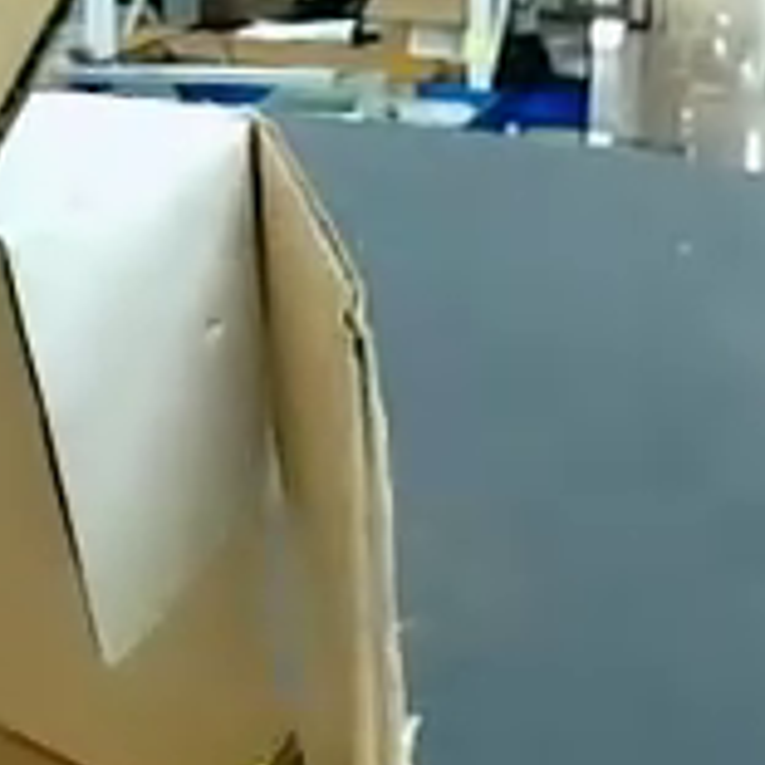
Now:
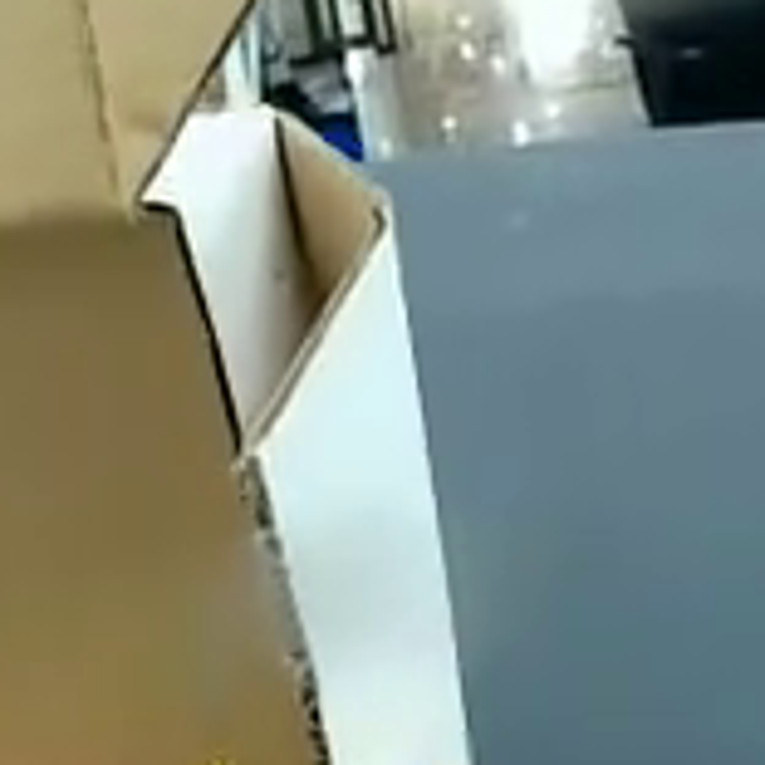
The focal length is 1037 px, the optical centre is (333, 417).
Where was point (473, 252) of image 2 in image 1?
[646, 269]
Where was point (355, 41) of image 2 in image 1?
[607, 11]
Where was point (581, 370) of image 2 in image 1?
[682, 437]
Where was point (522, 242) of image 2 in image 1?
[676, 274]
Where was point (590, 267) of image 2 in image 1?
[736, 322]
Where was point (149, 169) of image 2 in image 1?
out of view
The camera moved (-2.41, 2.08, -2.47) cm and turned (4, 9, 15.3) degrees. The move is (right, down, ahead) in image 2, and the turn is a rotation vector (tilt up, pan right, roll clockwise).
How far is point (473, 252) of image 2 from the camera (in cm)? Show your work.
Match in image 1: (646, 269)
Lens distortion: too large to triangulate
Depth ≈ 44.2 cm
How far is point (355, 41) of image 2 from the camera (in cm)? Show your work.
Match in image 1: (607, 11)
Lens distortion: too large to triangulate
Depth ≈ 262.0 cm
